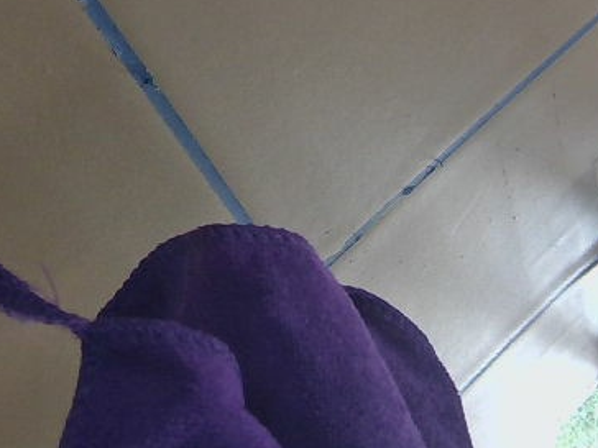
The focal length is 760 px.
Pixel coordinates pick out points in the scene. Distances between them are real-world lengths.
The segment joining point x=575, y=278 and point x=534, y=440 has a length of 391mm.
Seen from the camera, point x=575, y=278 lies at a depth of 1026mm.
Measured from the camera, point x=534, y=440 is 1293mm away.
